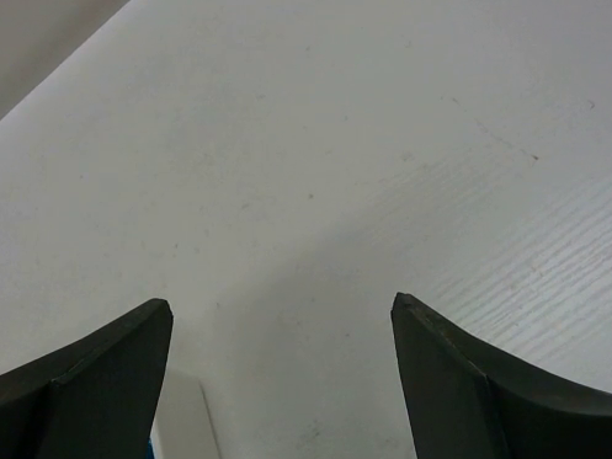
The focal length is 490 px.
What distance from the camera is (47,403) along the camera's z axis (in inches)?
2.97

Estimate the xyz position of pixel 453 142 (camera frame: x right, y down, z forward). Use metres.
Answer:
(0.081, -0.048, 0.270)

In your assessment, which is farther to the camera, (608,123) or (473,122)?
(473,122)

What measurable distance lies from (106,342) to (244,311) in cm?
18.5

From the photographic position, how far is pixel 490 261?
23.7cm

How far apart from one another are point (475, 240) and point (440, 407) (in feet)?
0.522

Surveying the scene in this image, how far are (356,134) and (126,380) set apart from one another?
0.224 m

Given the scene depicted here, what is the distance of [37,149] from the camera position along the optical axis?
1.483 feet

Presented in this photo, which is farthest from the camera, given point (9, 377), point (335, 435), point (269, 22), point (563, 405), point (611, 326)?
point (269, 22)

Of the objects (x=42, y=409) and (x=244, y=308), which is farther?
(x=244, y=308)

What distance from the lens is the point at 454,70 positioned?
0.943 feet

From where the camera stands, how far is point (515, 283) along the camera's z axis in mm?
229

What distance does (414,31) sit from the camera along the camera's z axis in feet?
1.021

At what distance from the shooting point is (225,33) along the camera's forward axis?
394mm

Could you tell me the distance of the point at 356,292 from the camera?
260 mm

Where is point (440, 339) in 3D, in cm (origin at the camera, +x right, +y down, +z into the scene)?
(2.9, 2.3, 10.3)

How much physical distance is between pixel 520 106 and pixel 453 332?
7.65 inches

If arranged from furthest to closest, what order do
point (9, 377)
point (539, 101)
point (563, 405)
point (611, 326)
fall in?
point (539, 101), point (611, 326), point (9, 377), point (563, 405)

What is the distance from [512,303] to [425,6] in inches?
7.83

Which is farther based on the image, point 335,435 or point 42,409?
point 335,435

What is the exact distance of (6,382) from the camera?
0.272ft

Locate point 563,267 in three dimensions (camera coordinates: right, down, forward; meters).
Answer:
(0.118, 0.017, 0.222)

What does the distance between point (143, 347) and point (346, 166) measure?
19.7 centimetres
